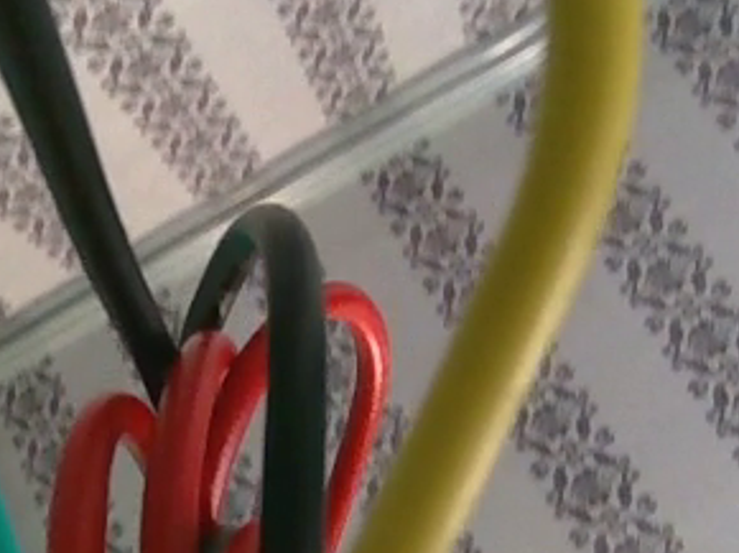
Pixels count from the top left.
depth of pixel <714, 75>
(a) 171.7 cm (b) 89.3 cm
b
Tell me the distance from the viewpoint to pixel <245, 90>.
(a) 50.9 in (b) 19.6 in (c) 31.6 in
c
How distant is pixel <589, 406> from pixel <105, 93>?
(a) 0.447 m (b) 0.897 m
a
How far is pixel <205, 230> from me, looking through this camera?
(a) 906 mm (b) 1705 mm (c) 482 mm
a
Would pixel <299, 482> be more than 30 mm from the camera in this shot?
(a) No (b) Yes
b
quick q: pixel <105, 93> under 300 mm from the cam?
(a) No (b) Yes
a
